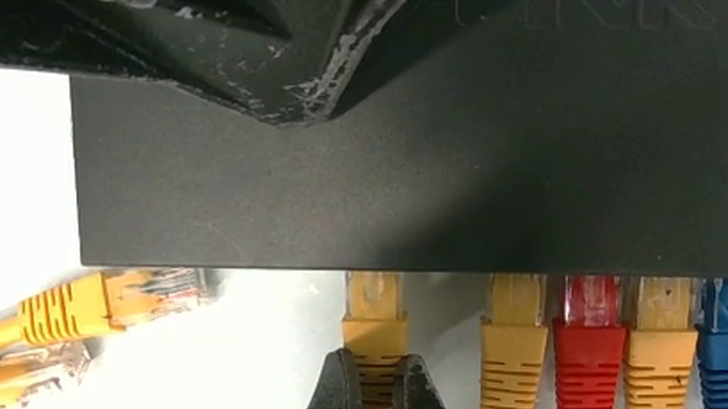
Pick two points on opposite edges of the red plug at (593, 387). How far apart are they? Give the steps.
Physical size ≈ 1.2 cm
Opposite edges: (556, 387), (616, 387)
Size in the image = 616 - 556 = 60 px
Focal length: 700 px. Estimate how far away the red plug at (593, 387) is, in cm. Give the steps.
Distance = focal length * physical size / size in the image = 700 * 1.2 / 60 = 14.0 cm
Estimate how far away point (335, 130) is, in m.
0.128
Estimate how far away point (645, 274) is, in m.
0.127
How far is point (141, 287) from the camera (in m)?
0.154
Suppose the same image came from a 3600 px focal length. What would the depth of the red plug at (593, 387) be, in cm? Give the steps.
Distance = focal length * physical size / size in the image = 3600 * 1.2 / 60 = 72.0 cm
